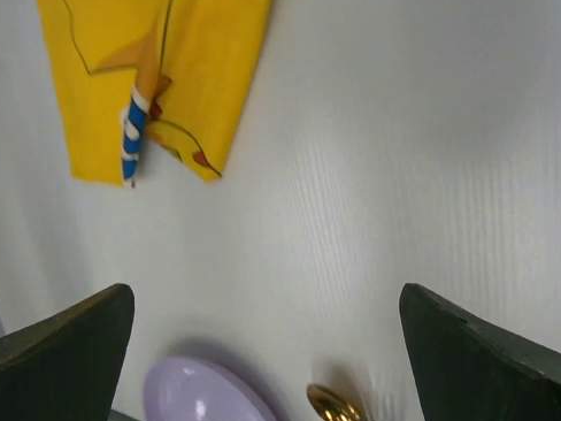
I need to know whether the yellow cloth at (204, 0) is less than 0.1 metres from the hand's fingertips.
Nope
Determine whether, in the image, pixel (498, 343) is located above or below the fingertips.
Below
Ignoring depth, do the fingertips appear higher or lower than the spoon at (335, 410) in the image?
Higher
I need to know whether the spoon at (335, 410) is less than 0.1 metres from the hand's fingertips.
Nope
